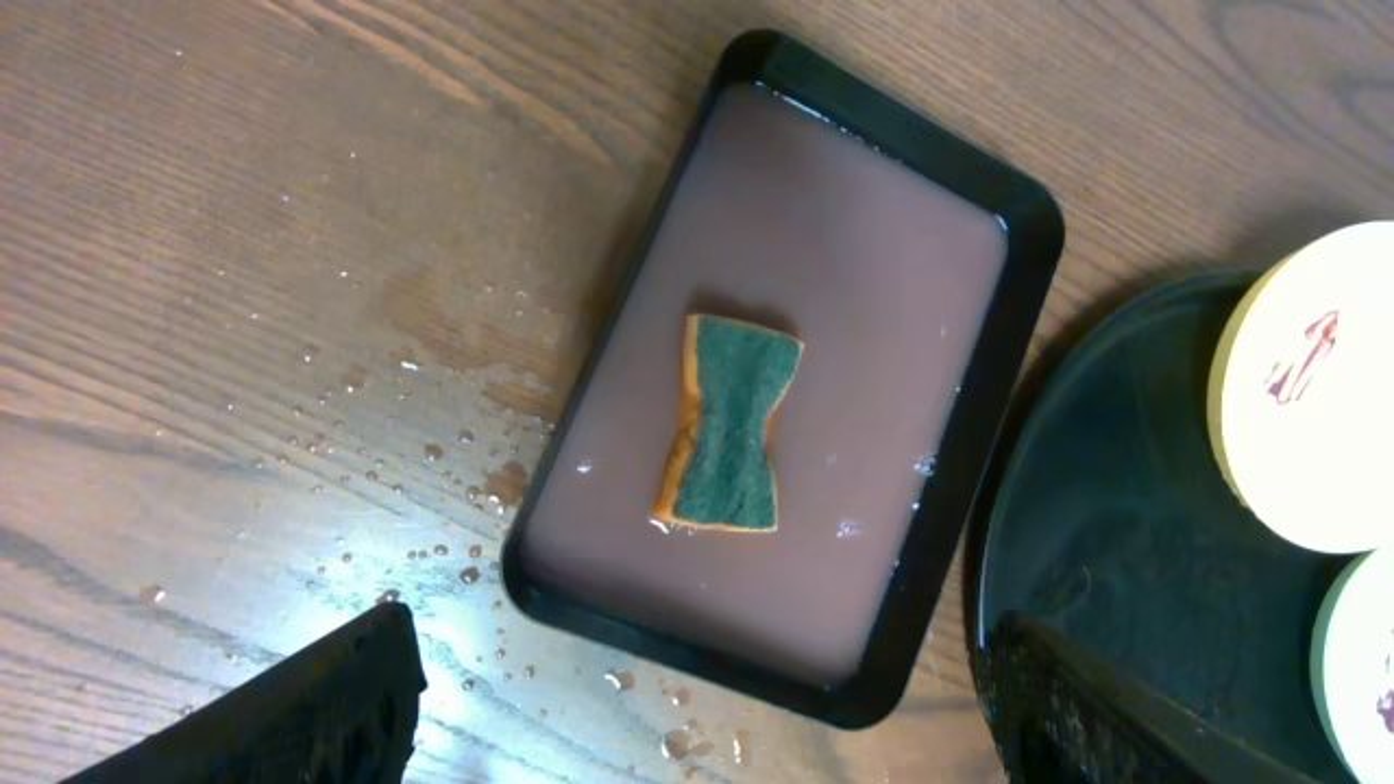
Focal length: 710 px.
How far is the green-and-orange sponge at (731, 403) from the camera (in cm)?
31.3
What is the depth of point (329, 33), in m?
0.301
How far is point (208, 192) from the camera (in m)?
0.288
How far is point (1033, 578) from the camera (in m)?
0.369
